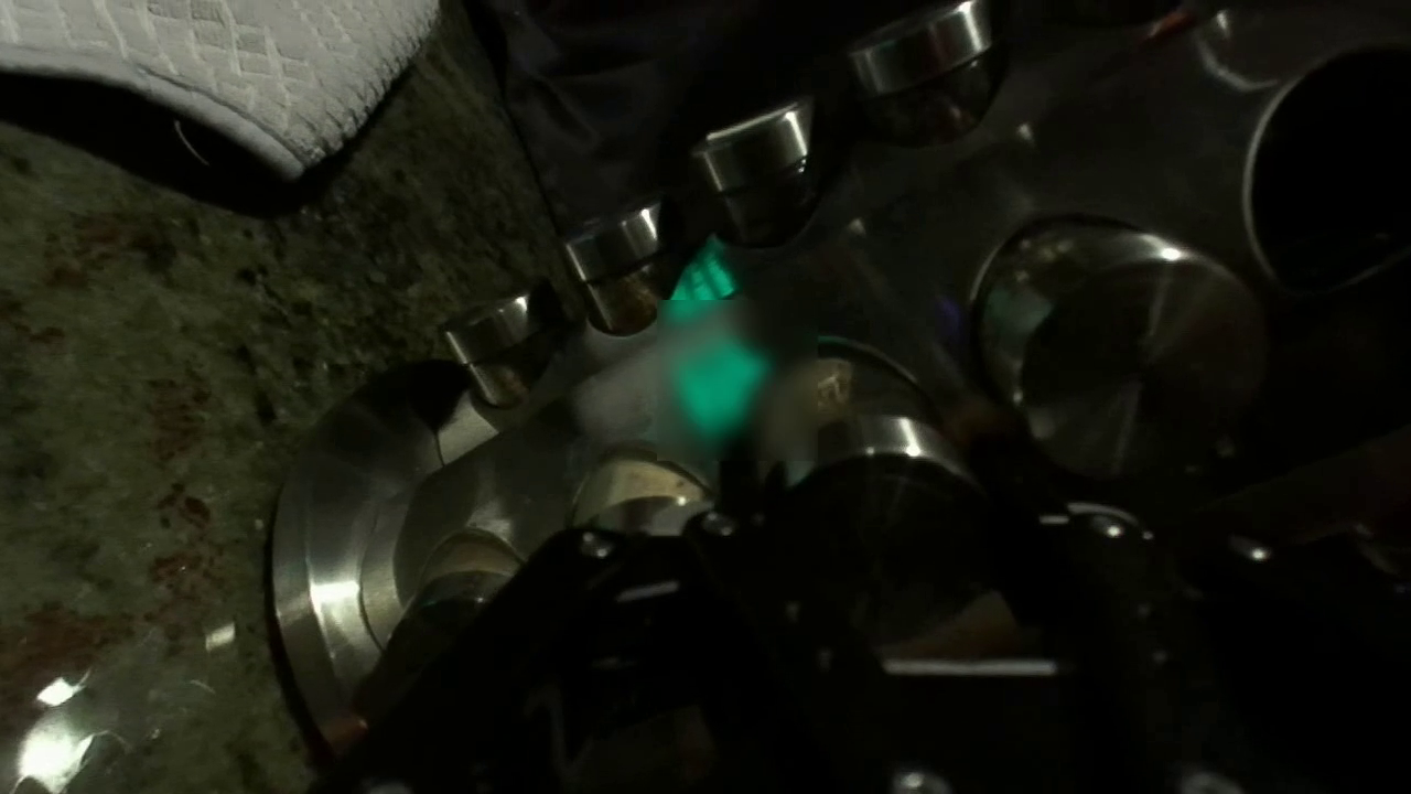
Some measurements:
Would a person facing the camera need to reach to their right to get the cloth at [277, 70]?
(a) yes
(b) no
(a) yes
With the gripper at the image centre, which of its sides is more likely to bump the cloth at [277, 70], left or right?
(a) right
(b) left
(b) left
